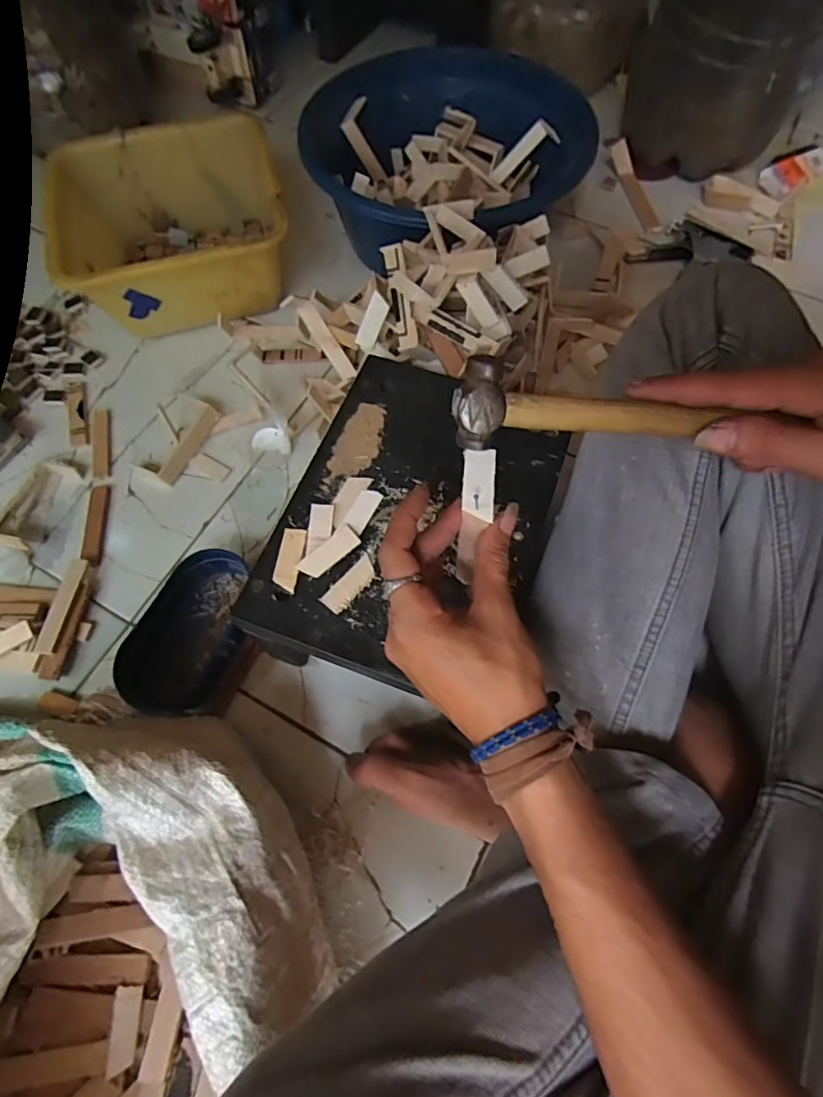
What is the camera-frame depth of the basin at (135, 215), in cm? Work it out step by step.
Edges: (42, 222), (287, 222)
Physical size across the view ≈ 31.4 cm
Size in the image = 287 - 42 = 245 px
Focal length ≈ 530 px
Depth = focal length * physical size / size in the image = 530 * 31.4 / 245 = 67.9 cm
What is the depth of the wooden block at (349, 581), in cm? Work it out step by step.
Edges: (374, 560), (328, 609)
Physical size across the view ≈ 5.1 cm
Size in the image = sqrt((374 - 328)^2 + (609 - 560)^2) = 67 px
Depth = focal length * physical size / size in the image = 530 * 5.1 / 67 = 40.3 cm
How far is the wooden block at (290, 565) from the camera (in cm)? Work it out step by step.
Edges: (299, 528), (283, 591)
Physical size across the view ≈ 5.1 cm
Size in the image = sqrt((299 - 283)^2 + (591 - 528)^2) = 65 px
Depth = focal length * physical size / size in the image = 530 * 5.1 / 65 = 41.6 cm
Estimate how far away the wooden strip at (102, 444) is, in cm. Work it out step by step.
Edges: (101, 409), (101, 480)
Physical size across the view ≈ 8.4 cm
Size in the image = 480 - 409 = 71 px
Depth = focal length * physical size / size in the image = 530 * 8.4 / 71 = 62.7 cm
